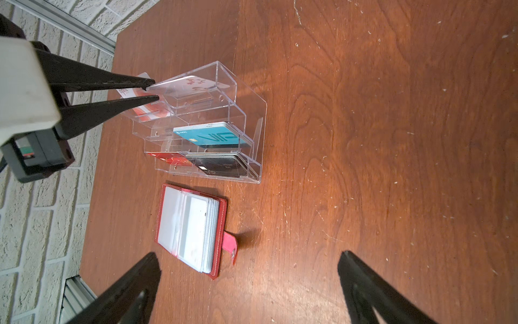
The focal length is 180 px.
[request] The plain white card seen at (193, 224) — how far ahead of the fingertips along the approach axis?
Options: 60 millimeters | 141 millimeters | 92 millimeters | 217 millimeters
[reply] 141 millimeters
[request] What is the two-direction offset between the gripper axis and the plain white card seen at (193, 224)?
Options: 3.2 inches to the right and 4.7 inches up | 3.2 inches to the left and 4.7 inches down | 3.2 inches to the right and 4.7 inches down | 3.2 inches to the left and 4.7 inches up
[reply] 3.2 inches to the left and 4.7 inches down
